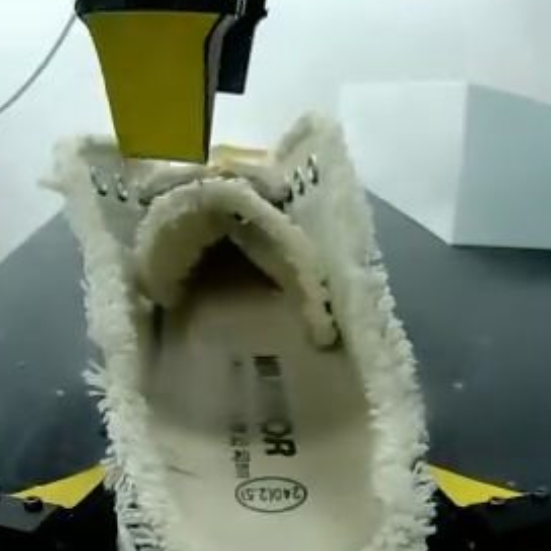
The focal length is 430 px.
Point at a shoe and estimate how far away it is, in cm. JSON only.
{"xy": [223, 489], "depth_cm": 10.2}
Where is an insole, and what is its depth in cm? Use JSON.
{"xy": [264, 450], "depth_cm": 11.4}
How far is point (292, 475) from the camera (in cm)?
10.6
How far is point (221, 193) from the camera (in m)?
0.121
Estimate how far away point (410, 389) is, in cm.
9.4
